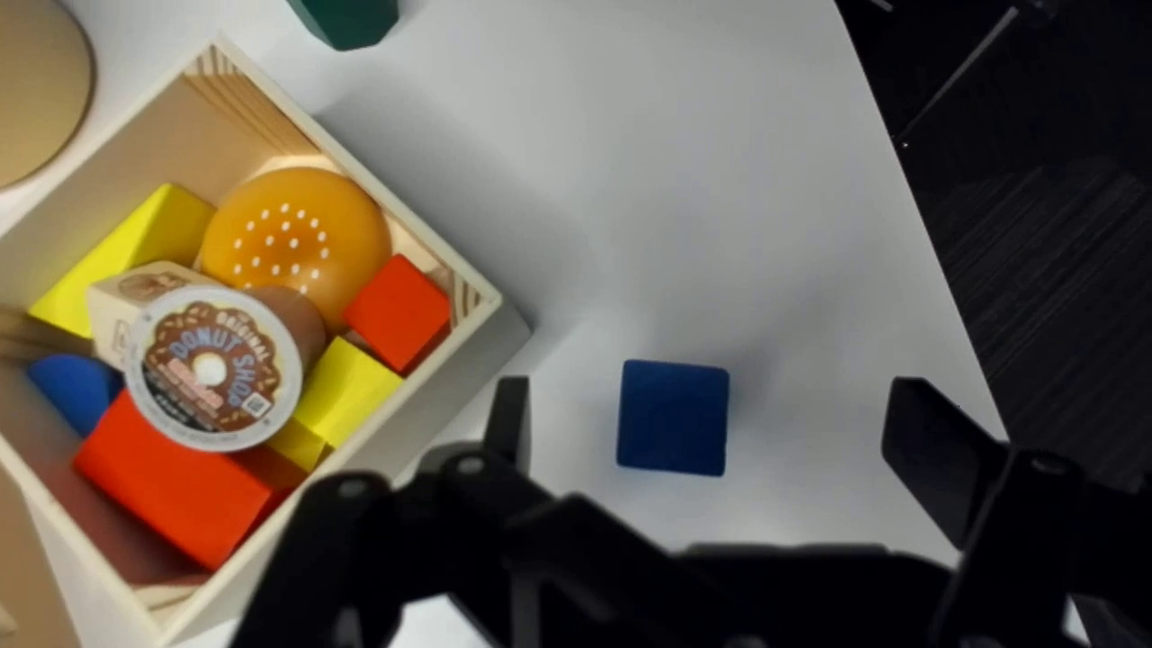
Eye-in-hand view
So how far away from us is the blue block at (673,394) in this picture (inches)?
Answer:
Approximately 7.1 inches
